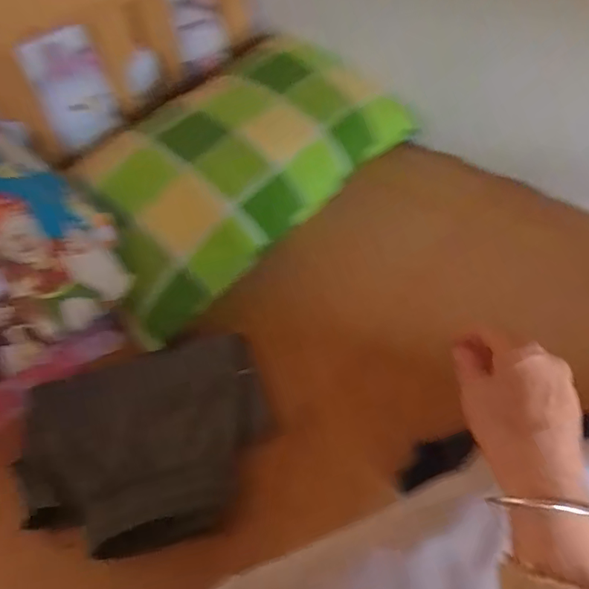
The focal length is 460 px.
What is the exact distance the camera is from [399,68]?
90.7 centimetres

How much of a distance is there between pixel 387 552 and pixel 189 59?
1096mm

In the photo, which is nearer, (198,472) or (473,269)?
(198,472)

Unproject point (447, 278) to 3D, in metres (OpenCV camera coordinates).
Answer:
(0.356, -0.037, 1.069)

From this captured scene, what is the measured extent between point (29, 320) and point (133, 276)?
0.14 metres

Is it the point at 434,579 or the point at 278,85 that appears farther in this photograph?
the point at 278,85

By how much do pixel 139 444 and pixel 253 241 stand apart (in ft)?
1.12

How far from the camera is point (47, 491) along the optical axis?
0.54 metres

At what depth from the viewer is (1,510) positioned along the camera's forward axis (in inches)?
22.15

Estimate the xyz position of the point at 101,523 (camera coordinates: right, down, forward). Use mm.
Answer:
(-218, 258, 517)

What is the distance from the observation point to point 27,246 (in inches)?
24.13

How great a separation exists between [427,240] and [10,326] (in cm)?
80.8

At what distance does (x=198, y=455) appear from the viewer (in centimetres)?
56.6

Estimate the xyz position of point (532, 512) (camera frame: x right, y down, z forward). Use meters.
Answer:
(0.120, 0.110, 0.231)

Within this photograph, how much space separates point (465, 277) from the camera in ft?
3.53

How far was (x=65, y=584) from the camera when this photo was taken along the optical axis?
522 millimetres

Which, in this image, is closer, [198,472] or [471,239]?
[198,472]

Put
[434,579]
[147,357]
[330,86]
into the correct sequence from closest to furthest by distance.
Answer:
[434,579] → [147,357] → [330,86]

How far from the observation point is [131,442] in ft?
1.86

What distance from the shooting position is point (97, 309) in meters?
0.64

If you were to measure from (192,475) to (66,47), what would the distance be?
760mm

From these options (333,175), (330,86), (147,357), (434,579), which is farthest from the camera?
(330,86)

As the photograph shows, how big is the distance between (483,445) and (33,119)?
0.93 m
